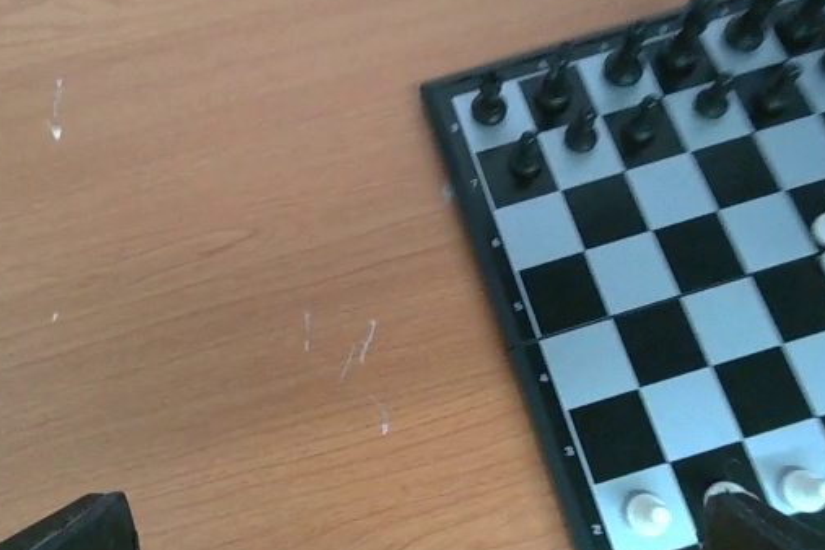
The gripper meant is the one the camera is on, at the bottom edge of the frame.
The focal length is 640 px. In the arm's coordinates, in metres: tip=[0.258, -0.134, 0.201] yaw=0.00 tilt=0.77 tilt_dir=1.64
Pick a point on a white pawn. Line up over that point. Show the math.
White pawn: pixel (648, 513)
Going straight down, the gripper lands at: (445, 526)
Error right in the picture ≈ 0.079 m
Error up in the picture ≈ 0.005 m
Picture right, in the arm's axes = (cos(yaw), sin(yaw)) = (cos(0.00), sin(0.00)) = (1.000, 0.000)
Picture up, in the arm's axes = (-sin(yaw), cos(yaw)) = (0.000, 1.000)
Move = error right × picture right + error up × picture up = 0.079 × (1.000, 0.000) + 0.005 × (0.000, 1.000) = (0.079, 0.005) m
New position = tip + move = (0.258, -0.134) + (0.079, 0.005) = (0.337, -0.129) m
Length of the move = √(0.079² + 0.005²) = 0.079 m
Already lined up (within 0.02 m)? 0.079 ≥ 0.02, so no
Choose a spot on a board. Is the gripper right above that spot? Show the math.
Board: pixel (687, 353)
Going straight down, the gripper lands at: (445, 526)
Error right in the picture ≈ 0.103 m
Error up in the picture ≈ 0.069 m
Picture right, in the arm's axes = (cos(yaw), sin(yaw)) = (cos(0.00), sin(0.00)) = (1.000, 0.000)
Picture up, in the arm's axes = (-sin(yaw), cos(yaw)) = (0.000, 1.000)
Move = error right × picture right + error up × picture up = 0.103 × (1.000, 0.000) + 0.069 × (0.000, 1.000) = (0.103, 0.069) m
New position = tip + move = (0.258, -0.134) + (0.103, 0.069) = (0.361, -0.065) m
Length of the move = √(0.103² + 0.069²) = 0.124 m
Lined up (within 0.02 m)? 0.124 ≥ 0.02, so no
